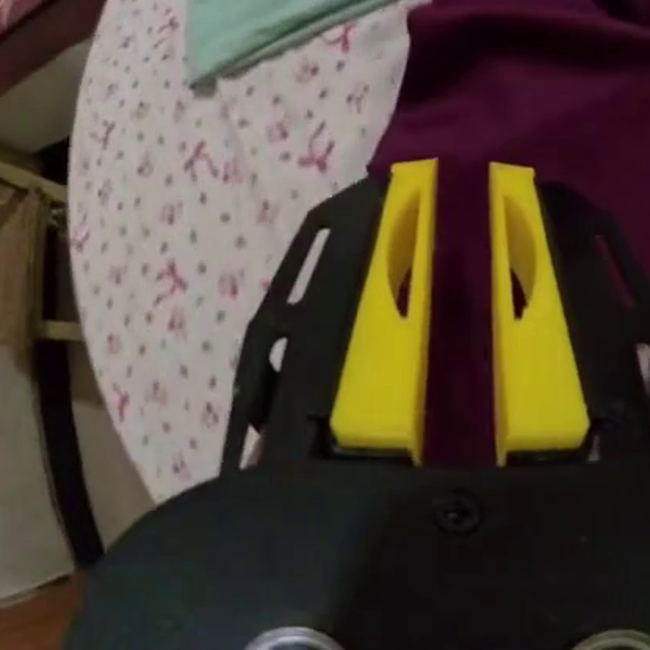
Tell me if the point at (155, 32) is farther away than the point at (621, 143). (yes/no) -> Yes.
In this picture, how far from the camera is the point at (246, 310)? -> The depth is 262 millimetres.
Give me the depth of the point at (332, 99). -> Close to 236 millimetres.
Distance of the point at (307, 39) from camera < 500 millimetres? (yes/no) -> Yes.
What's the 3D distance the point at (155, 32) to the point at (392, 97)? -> About 227 millimetres apart.
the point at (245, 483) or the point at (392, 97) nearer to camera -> The point at (245, 483) is closer.
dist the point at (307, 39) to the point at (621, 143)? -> That's roughly 201 millimetres.
